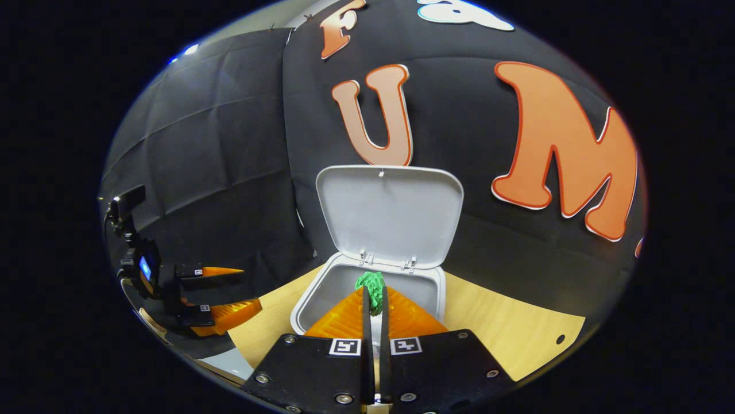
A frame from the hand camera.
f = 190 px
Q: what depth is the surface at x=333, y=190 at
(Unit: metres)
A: about 0.302 m
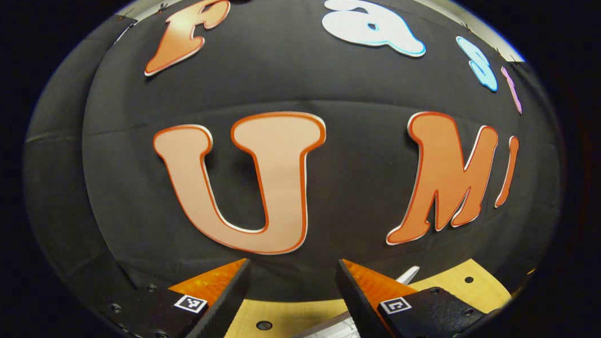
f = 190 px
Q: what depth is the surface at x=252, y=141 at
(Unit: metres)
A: about 0.260 m
